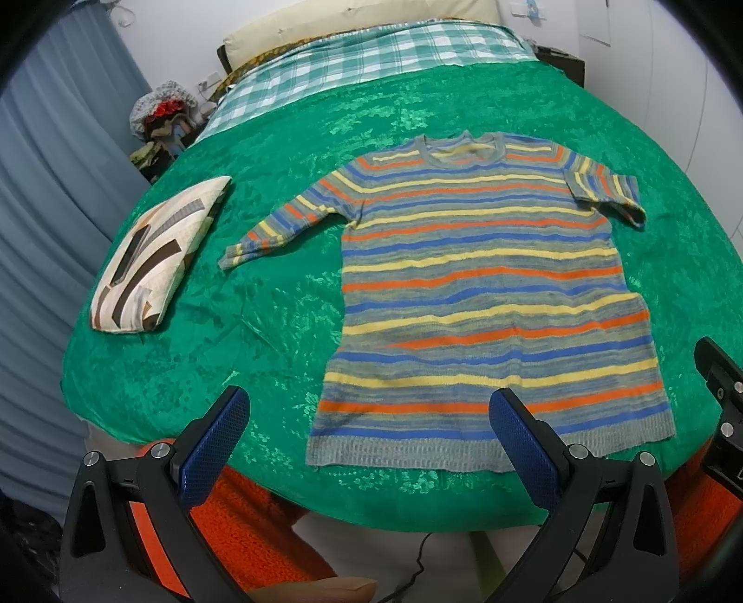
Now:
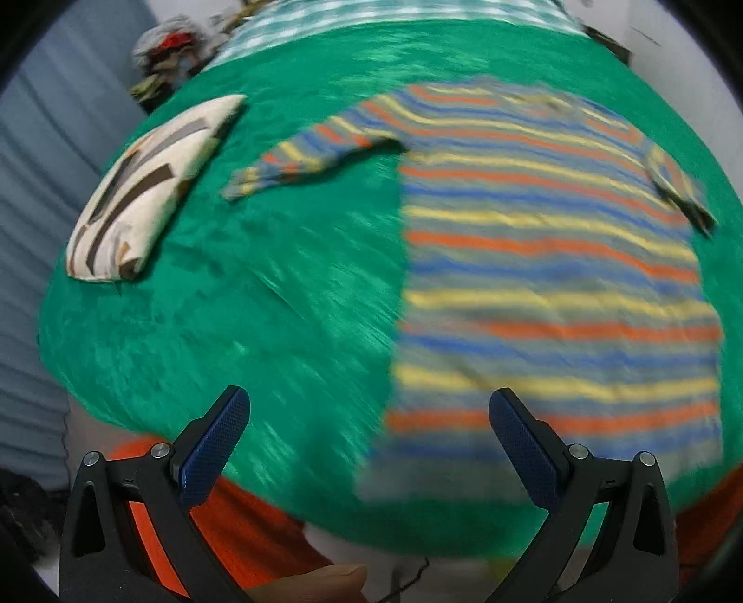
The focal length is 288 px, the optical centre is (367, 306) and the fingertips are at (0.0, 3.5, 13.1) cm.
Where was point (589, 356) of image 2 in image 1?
[484, 358]
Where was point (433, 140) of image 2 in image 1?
[367, 208]
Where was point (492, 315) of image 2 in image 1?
[401, 335]
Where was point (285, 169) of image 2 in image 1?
[262, 244]
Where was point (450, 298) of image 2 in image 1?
[370, 327]
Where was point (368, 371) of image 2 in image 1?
[316, 382]
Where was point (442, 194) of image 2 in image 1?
[369, 252]
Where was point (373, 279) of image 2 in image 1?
[321, 320]
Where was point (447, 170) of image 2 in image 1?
[375, 232]
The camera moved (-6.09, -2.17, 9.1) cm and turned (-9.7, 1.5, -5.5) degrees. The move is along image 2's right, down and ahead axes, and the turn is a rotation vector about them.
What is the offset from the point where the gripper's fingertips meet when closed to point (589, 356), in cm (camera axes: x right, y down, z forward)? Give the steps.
Match in image 1: (484, 358)
Lens distortion: too large to triangulate
Estimated depth: about 15.5 cm
Right of the camera: about 15.6 cm
Down from the camera: about 3.6 cm
From the fingertips = (right, down, depth) - fingertips = (15.6, 3.6, 15.5) - (0.0, 3.5, 13.1) = (15.6, 0.1, 2.4) cm
Would the fingertips close on that exact spot? no
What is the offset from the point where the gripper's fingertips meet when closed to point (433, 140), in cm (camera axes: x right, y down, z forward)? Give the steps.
Match in image 1: (367, 208)
Lens distortion: too large to triangulate
Estimated depth: about 26.0 cm
Right of the camera: about 6.9 cm
Down from the camera: about -17.4 cm
From the fingertips = (right, down, depth) - fingertips = (6.9, -17.4, 26.0) - (0.0, 3.5, 13.1) = (6.9, -20.9, 12.9) cm
Would the fingertips close on that exact spot? no
